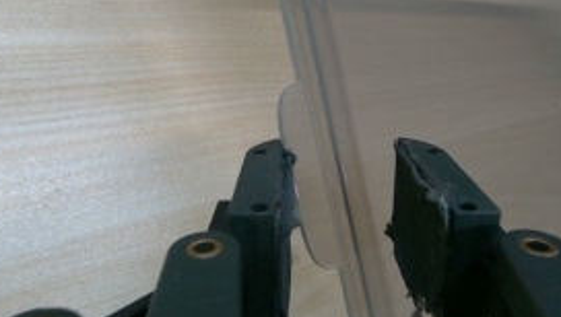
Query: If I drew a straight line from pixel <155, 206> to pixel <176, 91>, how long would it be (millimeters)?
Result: 38
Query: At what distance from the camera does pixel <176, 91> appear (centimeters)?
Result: 14.2
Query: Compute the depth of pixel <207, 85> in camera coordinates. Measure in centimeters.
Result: 14.9
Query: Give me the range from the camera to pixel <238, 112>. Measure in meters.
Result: 0.151
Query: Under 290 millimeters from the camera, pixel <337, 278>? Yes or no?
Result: Yes
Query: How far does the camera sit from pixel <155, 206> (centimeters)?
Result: 12.5
